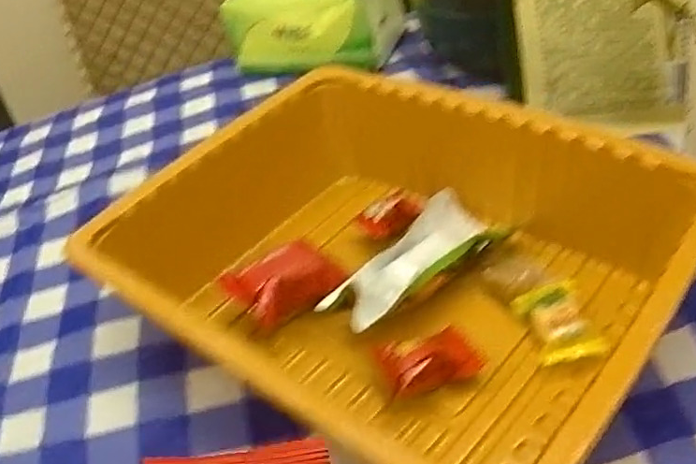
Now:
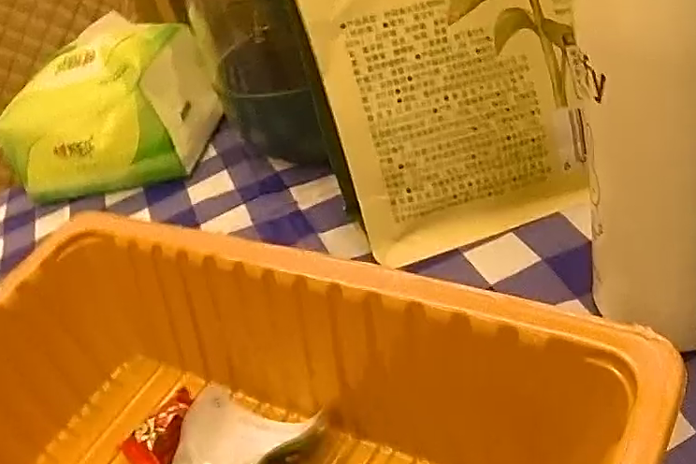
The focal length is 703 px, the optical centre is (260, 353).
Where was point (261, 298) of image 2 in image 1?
[471, 131]
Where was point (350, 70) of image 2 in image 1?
[534, 5]
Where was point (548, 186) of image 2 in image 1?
[654, 112]
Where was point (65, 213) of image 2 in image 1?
[270, 81]
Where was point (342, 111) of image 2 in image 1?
[525, 31]
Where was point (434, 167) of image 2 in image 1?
[580, 82]
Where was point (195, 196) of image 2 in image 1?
hidden
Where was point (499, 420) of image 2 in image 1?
[622, 219]
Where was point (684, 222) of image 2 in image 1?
out of view
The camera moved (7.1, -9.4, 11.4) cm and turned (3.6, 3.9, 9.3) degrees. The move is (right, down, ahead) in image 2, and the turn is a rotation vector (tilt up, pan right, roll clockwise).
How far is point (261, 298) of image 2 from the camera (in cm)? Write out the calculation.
Same point in image 1: (471, 131)
Lens distortion: too large to triangulate
Estimated depth ≈ 25.8 cm
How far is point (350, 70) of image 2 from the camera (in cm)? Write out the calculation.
Same point in image 1: (534, 5)
Lens distortion: too large to triangulate
Estimated depth ≈ 28.5 cm
